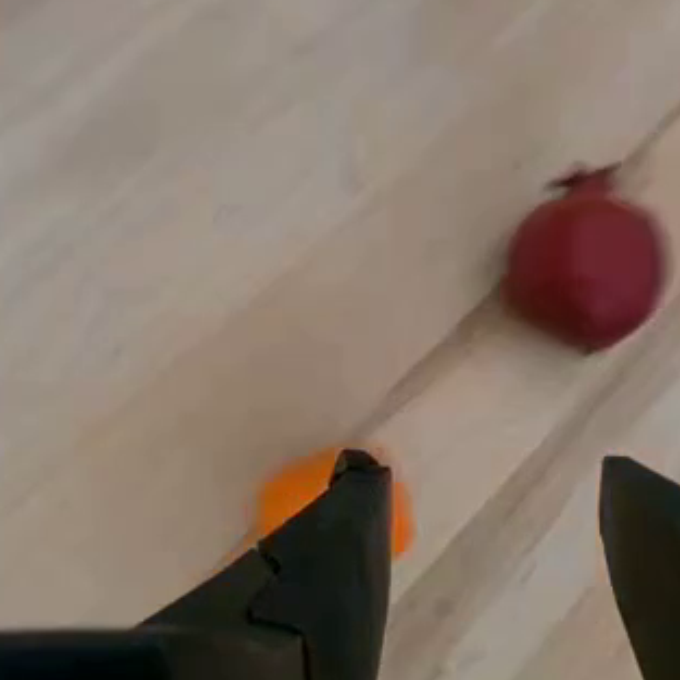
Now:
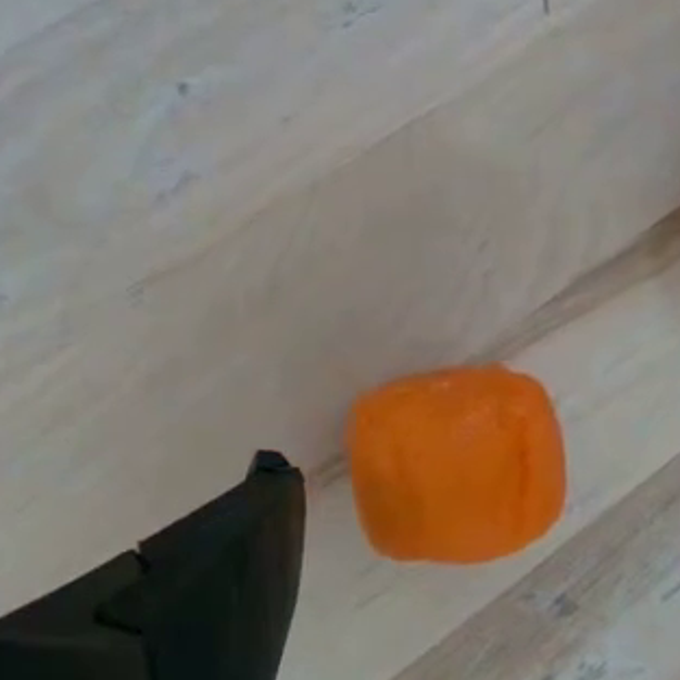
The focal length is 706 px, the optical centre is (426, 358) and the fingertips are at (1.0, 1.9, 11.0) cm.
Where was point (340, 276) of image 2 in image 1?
[242, 393]
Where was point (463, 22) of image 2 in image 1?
[300, 207]
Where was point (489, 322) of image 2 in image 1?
[355, 408]
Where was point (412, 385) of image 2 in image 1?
[300, 463]
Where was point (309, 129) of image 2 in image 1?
[204, 296]
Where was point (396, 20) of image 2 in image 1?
[254, 213]
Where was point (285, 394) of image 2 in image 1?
[217, 480]
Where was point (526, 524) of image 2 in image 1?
[393, 555]
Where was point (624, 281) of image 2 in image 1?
[445, 365]
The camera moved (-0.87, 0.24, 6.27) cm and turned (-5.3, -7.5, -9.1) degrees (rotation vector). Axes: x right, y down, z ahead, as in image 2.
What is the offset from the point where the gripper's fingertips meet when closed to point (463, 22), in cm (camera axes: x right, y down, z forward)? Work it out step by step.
In image 1: (300, 207)
Lens distortion: small
Without the rotation = (300, 207) rotated by (5.3, 7.5, 9.1) degrees = (422, 129)
Parallax in y = 129 - 22 = 107 px
Pixels from centre = 129 - 358 = -229 px
Depth = (focal length × move down - pixels from centre × move ahead) / parallax = (706 × 0.24 - (-229) × 6.27) / 107 = (169.44 - (-1435.83)) / 107 = 1605.27 / 107 = 15.0 cm
Right of the camera = (x - centre x) × depth / focal length = (463 - 426) × 15.0 / 706 = 0.8 cm
Down from the camera = (y - centre y) × depth / focal length = (22 - 358) × 15.0 / 706 = -7.1 cm
From the fingertips = (right, down, depth) - fingertips = (0.8, -7.1, 15.0) - (1.0, 1.9, 11.0) = (-0.2, -9.0, 4.0) cm
If I closed now, would that point be between the fingertips? no
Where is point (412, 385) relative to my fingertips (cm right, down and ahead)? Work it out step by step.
In image 1: (300, 463)
Lens distortion: small
Without the rotation = (300, 463) rotated by (5.3, 7.5, 9.1) degrees = (385, 383)
Parallax in x = 385 - 412 = -27 px
Pixels from centre = 385 - 426 = -41 px
Depth = (focal length × move right - pixels from centre × move ahead) / parallax = (706 × (-0.87) - (-41) × 6.27) / (-27) = (-614.22 - (-257.07)) / (-27) = -357.15 / (-27) = 13.2 cm
Right of the camera = (x - centre x) × depth / focal length = (412 - 426) × 13.2 / 706 = -0.3 cm
Down from the camera = (y - centre y) × depth / focal length = (385 - 358) × 13.2 / 706 = 0.5 cm
From the fingertips = (right, down, depth) - fingertips = (-0.3, 0.5, 13.2) - (1.0, 1.9, 11.0) = (-1.3, -1.4, 2.2) cm
If I closed now, would that point be between the fingertips? no
